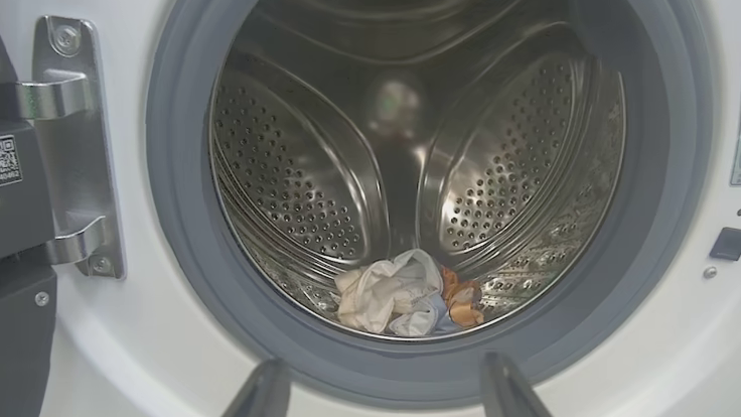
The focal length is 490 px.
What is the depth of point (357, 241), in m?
0.682
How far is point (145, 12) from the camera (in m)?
0.235
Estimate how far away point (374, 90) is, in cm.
57.8
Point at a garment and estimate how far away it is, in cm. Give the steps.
Pixel: (383, 289)
Opposite edges: (337, 311), (439, 275)
Size in pixels = sqrt((439 - 337)**2 + (311 - 275)**2) = 108 px
Real size ~ 10.1 cm
Depth = focal length * real size / size in pixels = 490 * 10.1 / 108 = 45.8 cm
